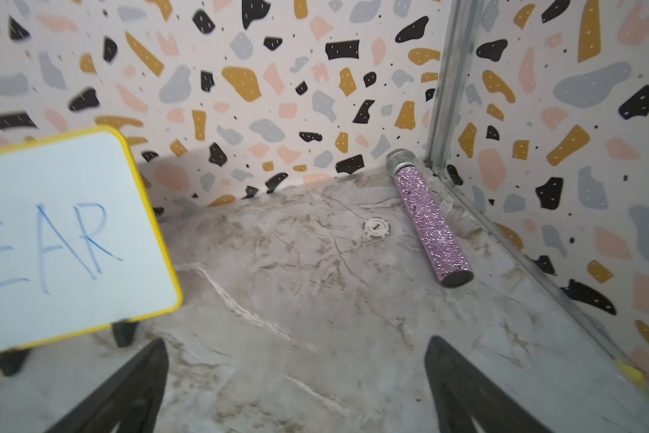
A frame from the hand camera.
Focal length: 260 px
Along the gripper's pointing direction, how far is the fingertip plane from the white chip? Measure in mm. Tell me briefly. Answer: Roughly 273mm.
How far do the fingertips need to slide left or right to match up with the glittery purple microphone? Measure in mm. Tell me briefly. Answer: 170mm right, approximately.
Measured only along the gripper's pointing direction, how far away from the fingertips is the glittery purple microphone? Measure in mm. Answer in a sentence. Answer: I'd say 240mm.
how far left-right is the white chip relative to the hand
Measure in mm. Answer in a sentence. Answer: It comes to 115mm right.
